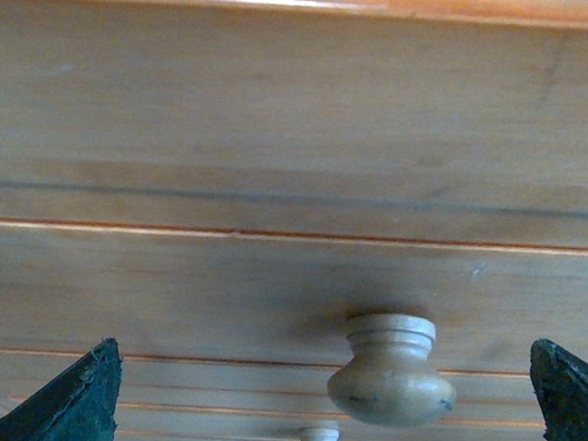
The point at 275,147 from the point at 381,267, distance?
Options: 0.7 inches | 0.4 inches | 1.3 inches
1.3 inches
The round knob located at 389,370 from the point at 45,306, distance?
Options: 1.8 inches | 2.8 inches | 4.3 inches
2.8 inches
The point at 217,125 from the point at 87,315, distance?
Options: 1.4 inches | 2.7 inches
2.7 inches
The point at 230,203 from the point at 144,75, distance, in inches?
0.9 inches
